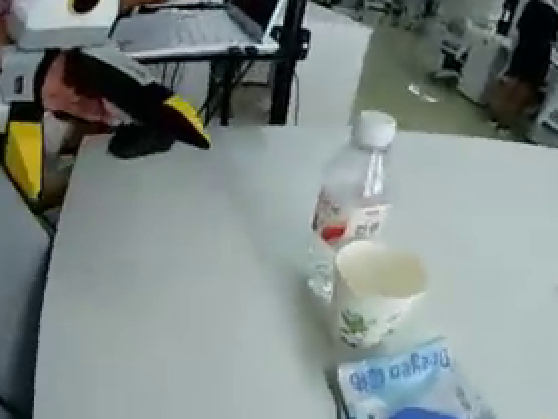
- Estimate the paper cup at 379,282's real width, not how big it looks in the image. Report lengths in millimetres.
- I'd estimate 69 mm.
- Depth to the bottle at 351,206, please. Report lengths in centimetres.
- I'd estimate 33.4 cm.
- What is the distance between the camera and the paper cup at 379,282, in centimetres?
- The depth is 31.9 cm.
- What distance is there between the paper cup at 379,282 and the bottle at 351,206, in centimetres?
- Looks like 6.5 cm.
